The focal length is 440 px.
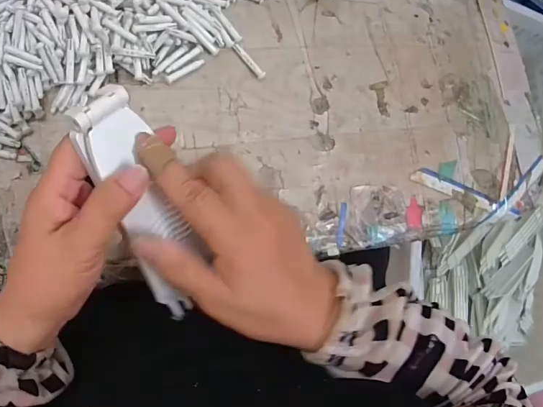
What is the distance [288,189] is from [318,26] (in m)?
0.168

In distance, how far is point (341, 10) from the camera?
426 mm

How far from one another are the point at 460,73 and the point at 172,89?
1.078ft

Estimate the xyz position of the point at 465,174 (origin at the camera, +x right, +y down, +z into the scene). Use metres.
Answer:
(0.217, -0.029, 0.454)

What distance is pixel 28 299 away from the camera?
216mm

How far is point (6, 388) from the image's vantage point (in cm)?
21.6

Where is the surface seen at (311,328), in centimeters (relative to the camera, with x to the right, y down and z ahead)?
(2.7, 7.6, 26.6)

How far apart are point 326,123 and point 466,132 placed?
6.95 inches

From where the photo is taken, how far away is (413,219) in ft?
1.400

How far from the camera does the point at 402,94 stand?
436 millimetres

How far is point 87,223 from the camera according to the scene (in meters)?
0.219

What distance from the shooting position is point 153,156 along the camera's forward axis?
0.768 feet

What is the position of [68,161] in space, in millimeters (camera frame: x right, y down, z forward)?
(-113, -23, 229)

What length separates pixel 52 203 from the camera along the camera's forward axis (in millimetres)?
220

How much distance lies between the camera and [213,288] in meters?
0.244
